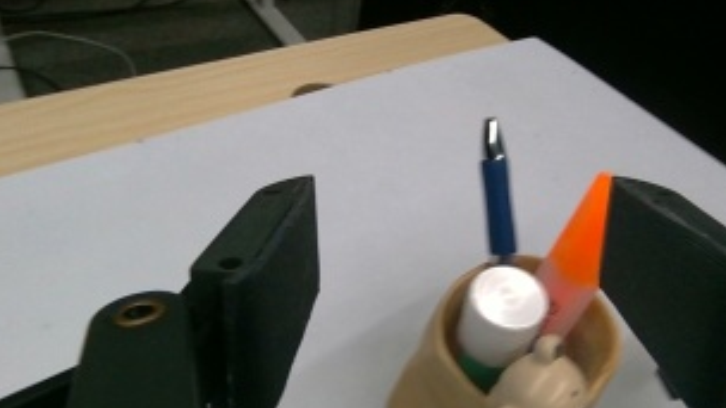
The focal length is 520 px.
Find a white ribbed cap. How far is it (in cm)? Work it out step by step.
Location: (502, 313)
Endpoints: (479, 362), (520, 270)
Apparent size = sqrt((520 - 479)**2 + (362 - 270)**2) = 101 px
True size ~ 3.4 cm
Distance = focal length * true size / apparent size = 520 * 3.4 / 101 = 17.5 cm
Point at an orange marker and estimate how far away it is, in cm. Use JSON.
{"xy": [569, 266], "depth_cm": 19.7}
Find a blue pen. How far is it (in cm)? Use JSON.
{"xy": [495, 161], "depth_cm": 19.8}
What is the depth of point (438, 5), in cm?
131.3
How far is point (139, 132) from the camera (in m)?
0.360
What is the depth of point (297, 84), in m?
0.435
